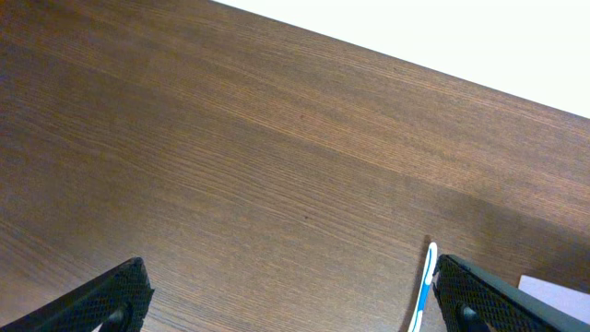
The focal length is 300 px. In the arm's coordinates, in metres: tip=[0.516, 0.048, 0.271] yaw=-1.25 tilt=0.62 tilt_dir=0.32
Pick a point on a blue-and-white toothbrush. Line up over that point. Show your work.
Blue-and-white toothbrush: pixel (430, 256)
Going straight down, the gripper lands at: (293, 230)
Error right in the picture ~ 0.168 m
Error up in the picture ~ -0.031 m
Picture right, in the arm's axes = (cos(yaw), sin(yaw)) = (cos(-1.25), sin(-1.25)) = (0.315, -0.949)
Picture up, in the arm's axes = (-sin(yaw), cos(yaw)) = (0.949, 0.315)
Move = error right * picture right + error up * picture up = 0.168 * (0.315, -0.949) + (-0.031) * (0.949, 0.315) = (0.024, -0.169) m
Target = tip + move = (0.516, 0.048) + (0.024, -0.169) = (0.540, -0.121) m
Distance to move = sqrt(0.024**2 + (-0.169)**2) = 0.171 m
Already lined up (within 0.02 m)? 0.171 >= 0.02, so no
